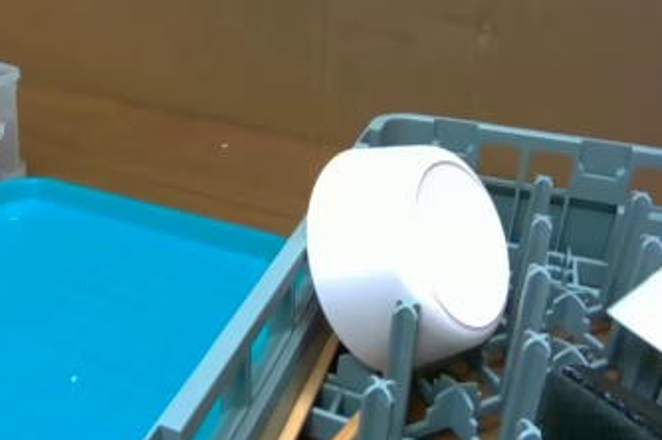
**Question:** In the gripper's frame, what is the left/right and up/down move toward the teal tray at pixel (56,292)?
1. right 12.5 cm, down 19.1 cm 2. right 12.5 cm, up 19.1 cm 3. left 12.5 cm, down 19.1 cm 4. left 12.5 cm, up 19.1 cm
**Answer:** 3. left 12.5 cm, down 19.1 cm

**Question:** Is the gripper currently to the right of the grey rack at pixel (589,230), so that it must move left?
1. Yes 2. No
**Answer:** 2. No

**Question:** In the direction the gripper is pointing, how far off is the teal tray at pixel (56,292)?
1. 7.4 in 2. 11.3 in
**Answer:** 2. 11.3 in

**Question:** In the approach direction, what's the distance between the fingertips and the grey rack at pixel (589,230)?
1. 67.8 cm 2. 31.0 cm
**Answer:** 2. 31.0 cm

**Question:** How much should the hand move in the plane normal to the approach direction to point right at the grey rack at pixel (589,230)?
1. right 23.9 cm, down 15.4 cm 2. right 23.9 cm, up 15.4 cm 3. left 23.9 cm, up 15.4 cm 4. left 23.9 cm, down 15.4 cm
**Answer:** 1. right 23.9 cm, down 15.4 cm

